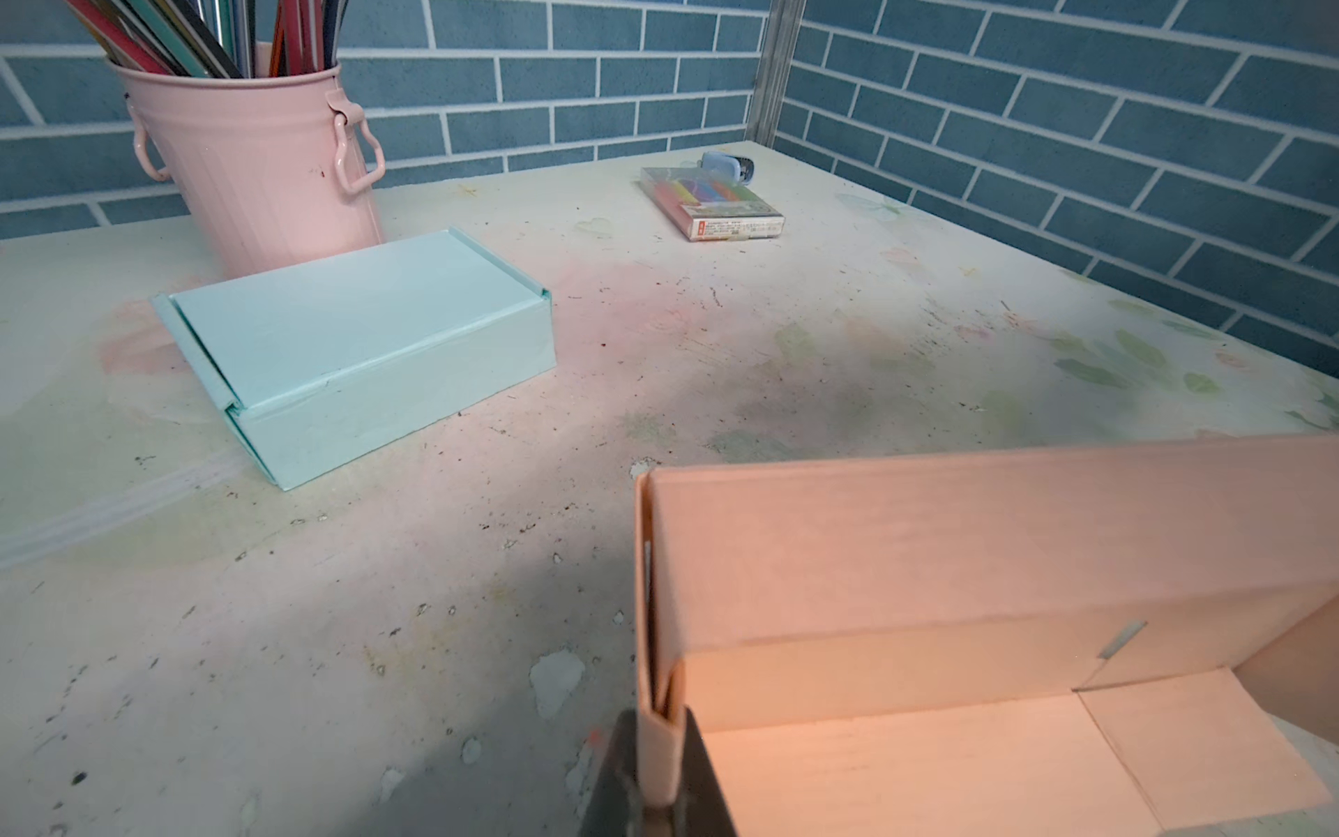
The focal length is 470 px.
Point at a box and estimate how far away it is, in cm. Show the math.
Pixel: (337, 350)
Opposite edges: (211, 398), (505, 262)
Span in pixels = √((505 - 211)² + (398 - 262)²) = 324 px
Real span ≈ 15.4 cm
Depth = focal length · real span / span in pixels = 470 · 15.4 / 324 = 22.3 cm
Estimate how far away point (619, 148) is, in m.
0.627
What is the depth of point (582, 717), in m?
0.161
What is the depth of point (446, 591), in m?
0.186
